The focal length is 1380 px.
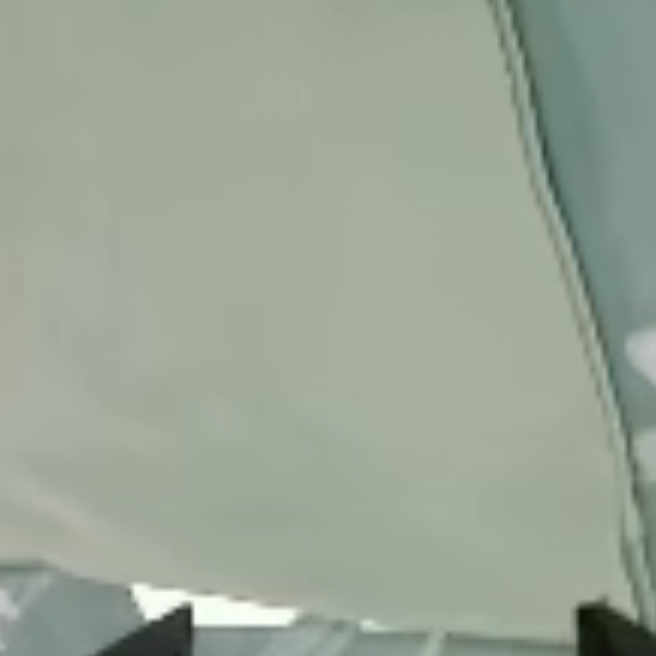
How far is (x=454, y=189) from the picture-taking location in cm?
25.1

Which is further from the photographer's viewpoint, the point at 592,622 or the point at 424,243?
the point at 424,243

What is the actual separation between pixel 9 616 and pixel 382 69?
21.1cm

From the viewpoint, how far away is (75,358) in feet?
1.076

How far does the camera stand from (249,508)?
315mm

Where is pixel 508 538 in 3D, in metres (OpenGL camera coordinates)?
(0.036, -0.043, -0.276)

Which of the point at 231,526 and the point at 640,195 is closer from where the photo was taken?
the point at 640,195

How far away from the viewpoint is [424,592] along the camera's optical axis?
296 millimetres

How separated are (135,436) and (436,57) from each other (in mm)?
129

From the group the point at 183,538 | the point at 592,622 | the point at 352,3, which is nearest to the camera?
the point at 592,622

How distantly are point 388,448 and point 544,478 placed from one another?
36 millimetres

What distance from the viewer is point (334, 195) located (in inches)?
10.49

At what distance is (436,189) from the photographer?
253 mm

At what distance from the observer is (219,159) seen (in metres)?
0.279

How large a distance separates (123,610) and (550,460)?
0.144 m

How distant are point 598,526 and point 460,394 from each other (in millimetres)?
37

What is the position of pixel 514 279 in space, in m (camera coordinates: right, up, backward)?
(0.034, 0.009, -0.251)

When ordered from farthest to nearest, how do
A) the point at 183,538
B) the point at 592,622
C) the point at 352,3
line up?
the point at 183,538, the point at 352,3, the point at 592,622

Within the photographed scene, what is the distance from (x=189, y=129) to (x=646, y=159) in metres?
0.097

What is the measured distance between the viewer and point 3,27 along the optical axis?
0.298 meters

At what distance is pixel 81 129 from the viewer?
298mm

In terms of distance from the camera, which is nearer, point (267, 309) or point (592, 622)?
point (592, 622)

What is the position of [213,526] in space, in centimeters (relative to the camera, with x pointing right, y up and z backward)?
(-2.7, -4.7, -32.5)
